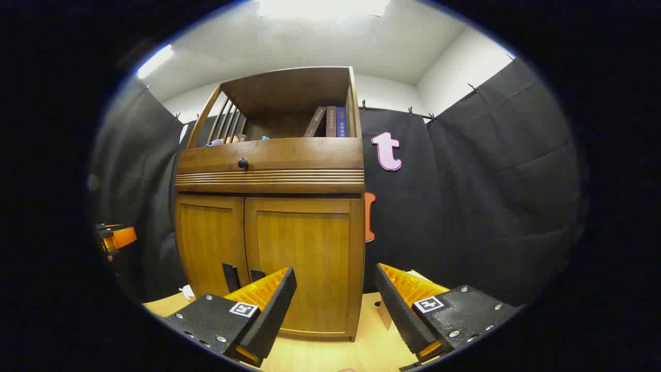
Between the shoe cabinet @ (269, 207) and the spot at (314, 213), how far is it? about 107 millimetres
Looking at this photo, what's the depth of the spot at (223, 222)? about 354 millimetres
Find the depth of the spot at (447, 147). about 918 millimetres
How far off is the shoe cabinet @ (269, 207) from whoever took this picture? about 363 millimetres
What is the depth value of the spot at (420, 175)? about 964 millimetres
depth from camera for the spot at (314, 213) about 365 millimetres
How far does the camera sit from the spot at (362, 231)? about 355 millimetres
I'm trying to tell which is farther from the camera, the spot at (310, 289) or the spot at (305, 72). the spot at (305, 72)
